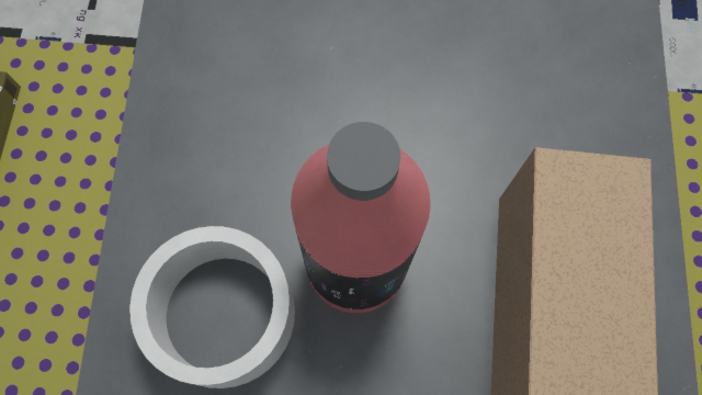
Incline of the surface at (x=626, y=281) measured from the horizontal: 0 deg
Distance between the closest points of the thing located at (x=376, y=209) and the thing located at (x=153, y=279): 1.4 cm
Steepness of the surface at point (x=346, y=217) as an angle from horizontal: 62 deg
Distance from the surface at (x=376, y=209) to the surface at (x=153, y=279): 18.0 cm
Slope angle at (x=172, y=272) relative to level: 90 deg
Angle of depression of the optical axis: 72 deg
